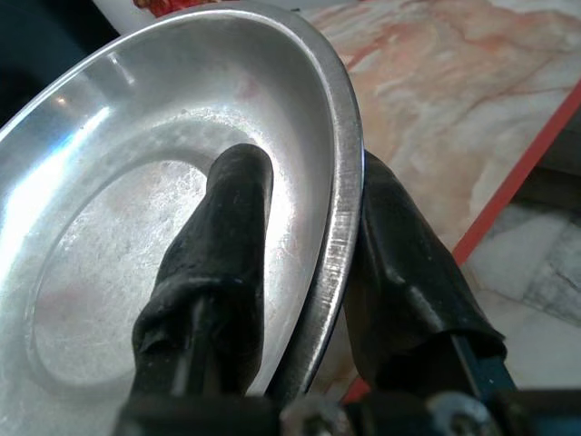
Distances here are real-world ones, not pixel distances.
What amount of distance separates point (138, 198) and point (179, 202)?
0.085 feet

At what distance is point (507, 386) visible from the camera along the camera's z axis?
62 mm

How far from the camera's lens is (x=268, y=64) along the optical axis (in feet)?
0.428

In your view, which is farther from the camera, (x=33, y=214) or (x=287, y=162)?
(x=33, y=214)

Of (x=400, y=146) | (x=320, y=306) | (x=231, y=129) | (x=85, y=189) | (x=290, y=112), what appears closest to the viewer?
(x=320, y=306)

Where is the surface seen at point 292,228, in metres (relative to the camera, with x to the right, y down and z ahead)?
(0.002, 0.005, 0.111)

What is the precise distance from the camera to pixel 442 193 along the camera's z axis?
187 mm

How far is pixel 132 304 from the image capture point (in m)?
0.129

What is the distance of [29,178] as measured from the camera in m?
0.186

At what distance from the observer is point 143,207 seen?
0.502ft

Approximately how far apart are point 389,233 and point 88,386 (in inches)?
4.50

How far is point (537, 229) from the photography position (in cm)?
82.2

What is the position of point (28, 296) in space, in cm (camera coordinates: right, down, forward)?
(-11.0, 3.7, 15.8)

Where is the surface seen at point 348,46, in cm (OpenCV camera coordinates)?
(6.3, -16.7, 37.6)

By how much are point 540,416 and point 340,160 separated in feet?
0.174

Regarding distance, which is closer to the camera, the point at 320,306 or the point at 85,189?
the point at 320,306

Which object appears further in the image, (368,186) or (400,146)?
(400,146)

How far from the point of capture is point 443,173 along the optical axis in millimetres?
196

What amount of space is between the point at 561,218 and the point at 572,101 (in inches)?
29.97

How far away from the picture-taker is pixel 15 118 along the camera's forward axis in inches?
7.31

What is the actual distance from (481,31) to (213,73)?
224 millimetres

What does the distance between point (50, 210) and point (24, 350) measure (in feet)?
0.229

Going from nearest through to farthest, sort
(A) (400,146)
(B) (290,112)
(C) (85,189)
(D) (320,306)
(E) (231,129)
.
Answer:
(D) (320,306), (B) (290,112), (E) (231,129), (C) (85,189), (A) (400,146)
